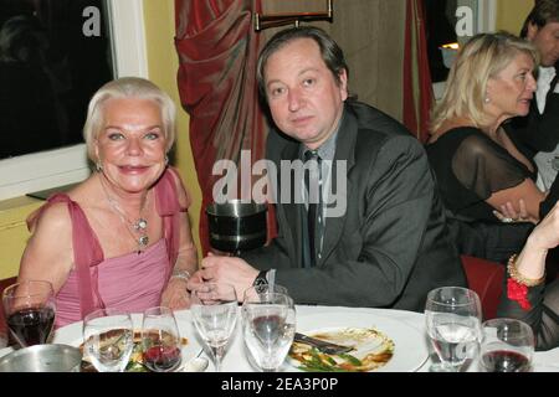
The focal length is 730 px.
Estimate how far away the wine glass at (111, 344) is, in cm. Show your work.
Edge pixels: (108, 309), (108, 372)
Real size ≈ 12.3 cm
Size in the image = 372 − 309 = 63 px
Depth = focal length × real size ÷ size in the image = 730 × 12.3 ÷ 63 = 142.5 cm
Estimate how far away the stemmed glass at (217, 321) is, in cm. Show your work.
Edge pixels: (217, 285), (217, 371)
Real size ≈ 17.7 cm
Size in the image = 371 − 285 = 86 px
Depth = focal length × real size ÷ size in the image = 730 × 17.7 ÷ 86 = 150.2 cm
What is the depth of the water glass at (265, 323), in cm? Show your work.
Edge pixels: (275, 285), (279, 370)
Real size ≈ 16.7 cm
Size in the image = √((279 − 275)² + (370 − 285)²) = 85 px
Depth = focal length × real size ÷ size in the image = 730 × 16.7 ÷ 85 = 143.4 cm
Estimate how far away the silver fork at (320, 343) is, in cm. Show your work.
Edge pixels: (294, 337), (350, 351)
Real size ≈ 13.0 cm
Size in the image = √((350 − 294)² + (351 − 337)²) = 58 px
Depth = focal length × real size ÷ size in the image = 730 × 13.0 ÷ 58 = 163.6 cm
